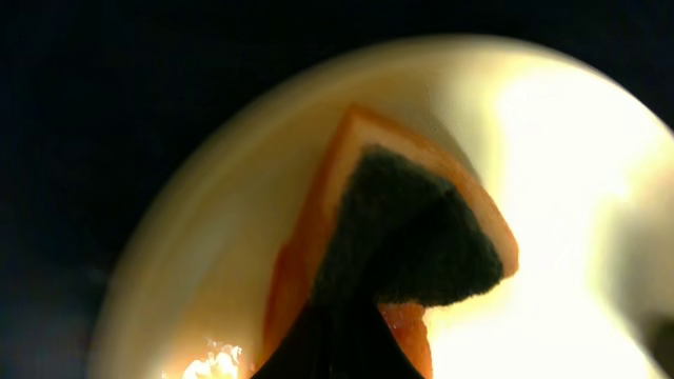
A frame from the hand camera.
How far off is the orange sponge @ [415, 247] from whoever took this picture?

around 10.6 cm

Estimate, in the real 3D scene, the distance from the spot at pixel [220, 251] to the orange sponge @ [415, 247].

around 5.8 cm

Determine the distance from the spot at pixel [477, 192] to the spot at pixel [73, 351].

around 12.5 cm

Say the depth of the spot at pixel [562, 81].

around 10.8 cm

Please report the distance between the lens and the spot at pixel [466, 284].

around 11.1 cm

